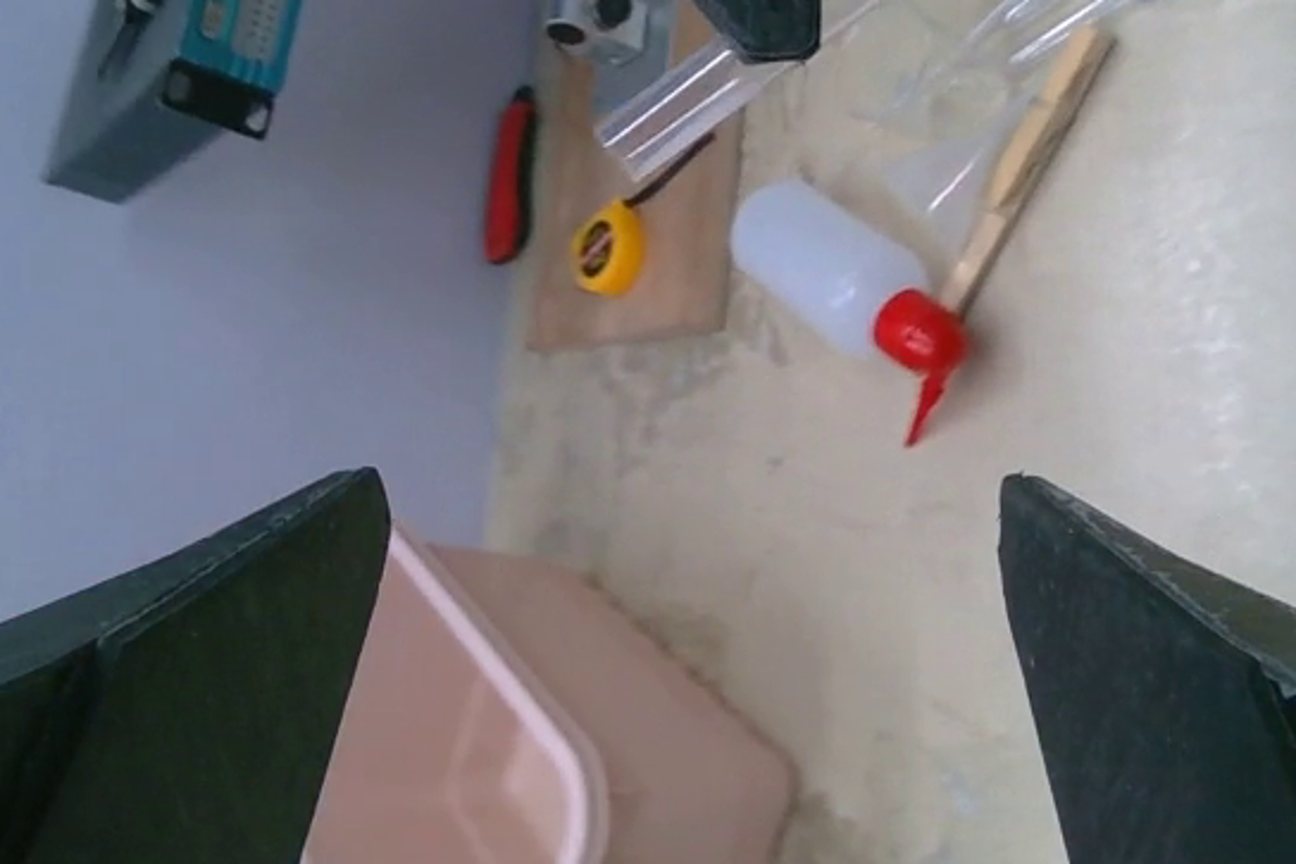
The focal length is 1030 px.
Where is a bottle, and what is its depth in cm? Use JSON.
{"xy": [813, 255], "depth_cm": 50.0}
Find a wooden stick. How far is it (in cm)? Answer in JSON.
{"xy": [1051, 113], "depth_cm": 45.4}
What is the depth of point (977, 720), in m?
0.443
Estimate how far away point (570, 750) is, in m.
0.416
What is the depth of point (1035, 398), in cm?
45.1
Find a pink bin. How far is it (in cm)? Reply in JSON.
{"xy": [582, 786], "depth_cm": 40.4}
